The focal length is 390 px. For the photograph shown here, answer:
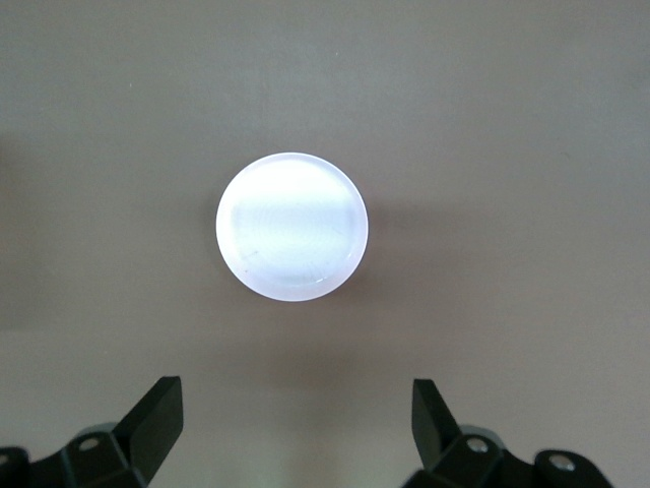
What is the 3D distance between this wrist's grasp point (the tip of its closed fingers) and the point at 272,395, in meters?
0.423

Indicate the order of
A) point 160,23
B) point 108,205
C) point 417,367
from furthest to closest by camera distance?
point 417,367, point 108,205, point 160,23

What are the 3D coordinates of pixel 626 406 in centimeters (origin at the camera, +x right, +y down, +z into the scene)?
(43.7, 23.5, 57.0)

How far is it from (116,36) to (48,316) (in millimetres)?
365

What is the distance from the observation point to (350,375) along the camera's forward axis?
1.799 ft

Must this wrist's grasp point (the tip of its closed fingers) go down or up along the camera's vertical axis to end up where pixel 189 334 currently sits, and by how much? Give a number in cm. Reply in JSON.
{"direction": "down", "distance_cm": 6.1}

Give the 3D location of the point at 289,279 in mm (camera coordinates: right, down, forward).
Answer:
(-49, 43, 510)

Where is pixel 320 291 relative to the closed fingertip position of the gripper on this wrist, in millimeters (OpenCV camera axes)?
(2, -2, 339)

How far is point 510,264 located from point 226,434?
1.518 feet

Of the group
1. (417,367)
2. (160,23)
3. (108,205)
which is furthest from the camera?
(417,367)

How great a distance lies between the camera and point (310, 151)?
47.6cm

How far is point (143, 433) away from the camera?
11.7 centimetres

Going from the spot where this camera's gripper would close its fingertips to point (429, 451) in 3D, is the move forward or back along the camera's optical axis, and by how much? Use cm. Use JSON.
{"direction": "back", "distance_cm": 3.6}

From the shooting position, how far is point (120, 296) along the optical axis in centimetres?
51.4

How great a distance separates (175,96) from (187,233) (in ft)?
0.538

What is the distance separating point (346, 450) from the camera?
0.577m

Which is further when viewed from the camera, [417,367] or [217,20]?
[417,367]

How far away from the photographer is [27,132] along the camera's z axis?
1.518 ft

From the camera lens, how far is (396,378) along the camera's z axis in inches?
21.70

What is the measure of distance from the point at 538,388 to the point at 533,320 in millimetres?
108

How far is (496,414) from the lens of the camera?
56.8 centimetres

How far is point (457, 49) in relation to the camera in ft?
1.486

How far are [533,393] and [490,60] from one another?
0.456m

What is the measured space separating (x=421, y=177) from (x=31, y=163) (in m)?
0.475

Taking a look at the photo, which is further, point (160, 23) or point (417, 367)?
point (417, 367)

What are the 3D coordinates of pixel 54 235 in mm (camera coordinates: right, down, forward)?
(-345, -13, 492)

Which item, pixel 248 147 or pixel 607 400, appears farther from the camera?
pixel 607 400
